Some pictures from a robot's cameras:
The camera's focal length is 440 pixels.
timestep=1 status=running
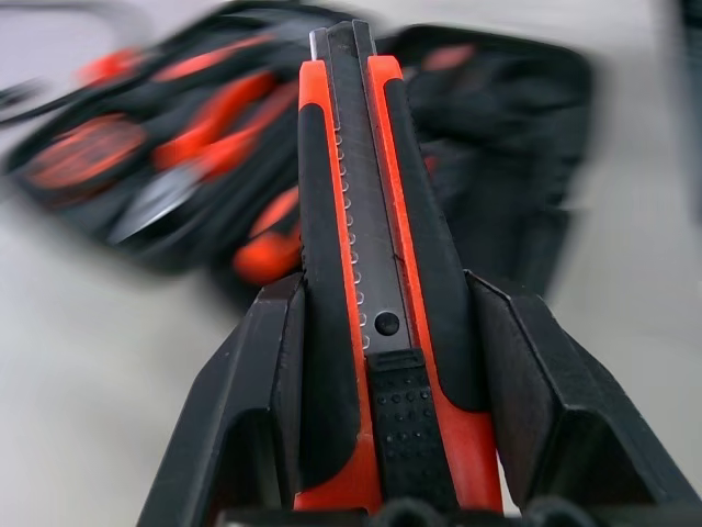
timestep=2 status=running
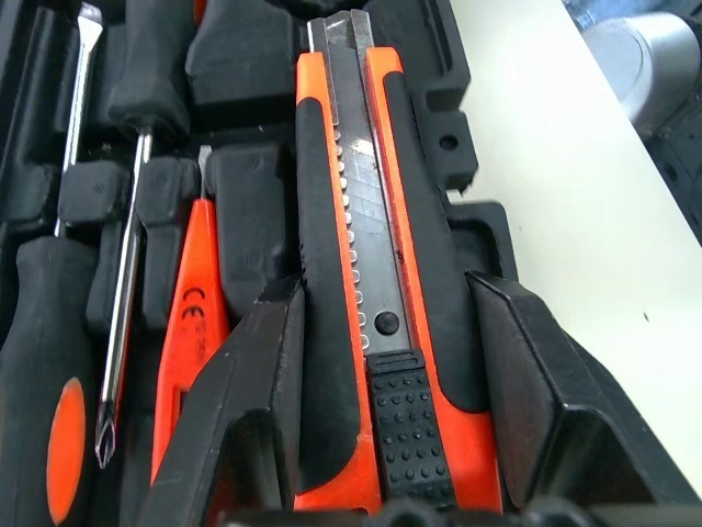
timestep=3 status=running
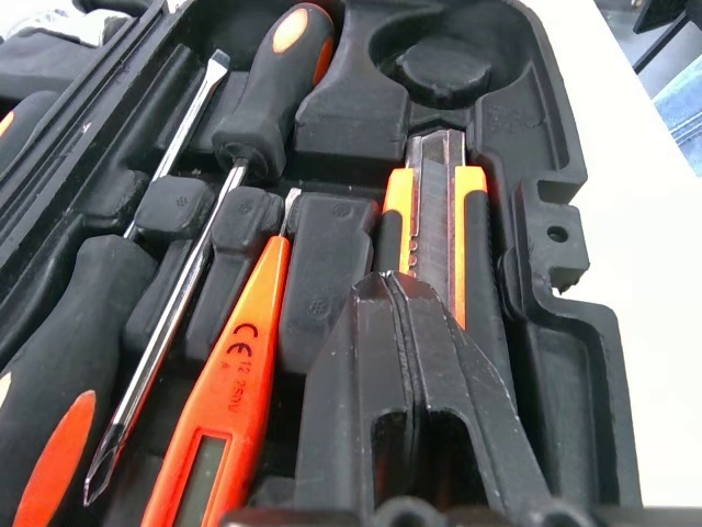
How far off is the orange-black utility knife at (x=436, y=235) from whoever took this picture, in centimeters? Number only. 11.4
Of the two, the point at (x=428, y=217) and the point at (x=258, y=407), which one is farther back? point at (x=428, y=217)
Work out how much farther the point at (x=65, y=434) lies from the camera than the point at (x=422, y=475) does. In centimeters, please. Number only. 2.8
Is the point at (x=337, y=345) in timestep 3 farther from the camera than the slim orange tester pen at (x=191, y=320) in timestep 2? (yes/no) No
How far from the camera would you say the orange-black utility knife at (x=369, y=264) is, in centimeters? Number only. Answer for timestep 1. 9.1
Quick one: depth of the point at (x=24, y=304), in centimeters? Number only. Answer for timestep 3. 10.5
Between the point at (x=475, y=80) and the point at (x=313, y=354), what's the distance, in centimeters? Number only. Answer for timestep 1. 24.0
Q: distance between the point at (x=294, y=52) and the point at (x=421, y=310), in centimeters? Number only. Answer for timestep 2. 9.7
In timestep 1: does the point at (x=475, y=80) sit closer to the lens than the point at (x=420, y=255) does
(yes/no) No
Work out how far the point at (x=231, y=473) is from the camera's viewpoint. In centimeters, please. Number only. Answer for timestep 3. 8.3
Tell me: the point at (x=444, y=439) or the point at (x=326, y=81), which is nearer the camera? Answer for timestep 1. point at (x=444, y=439)
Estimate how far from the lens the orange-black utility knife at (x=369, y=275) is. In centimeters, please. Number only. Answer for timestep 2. 9.4
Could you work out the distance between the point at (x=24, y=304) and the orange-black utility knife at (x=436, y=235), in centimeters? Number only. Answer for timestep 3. 10.4
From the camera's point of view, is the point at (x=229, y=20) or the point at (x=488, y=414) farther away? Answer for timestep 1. point at (x=229, y=20)
